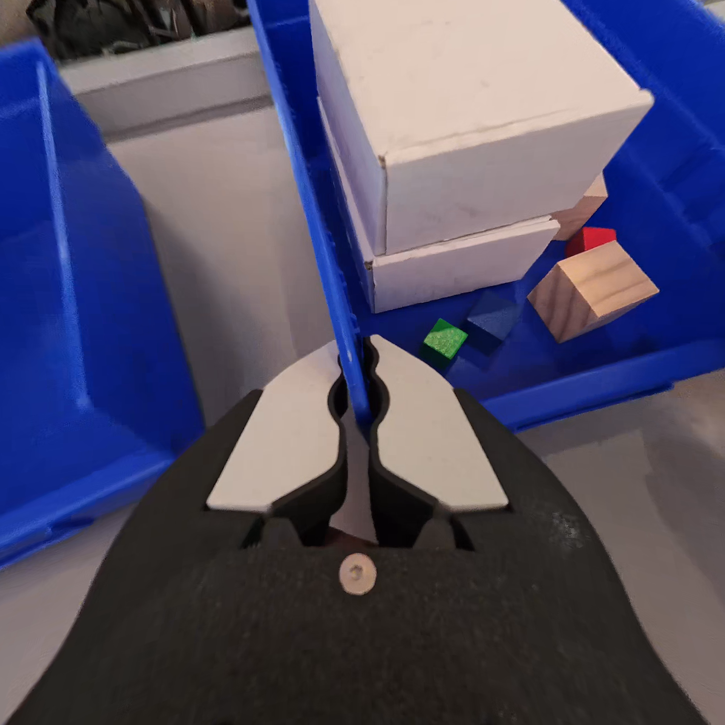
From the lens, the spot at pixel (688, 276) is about 0.170 m away.
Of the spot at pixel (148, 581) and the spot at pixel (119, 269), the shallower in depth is the spot at pixel (148, 581).
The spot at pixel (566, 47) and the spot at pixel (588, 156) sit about 0.045 m from each other.
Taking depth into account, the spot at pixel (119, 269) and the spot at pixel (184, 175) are 0.183 m apart.
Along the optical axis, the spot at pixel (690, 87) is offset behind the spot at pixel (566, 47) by 0.026 m.
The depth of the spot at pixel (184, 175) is 0.296 m.
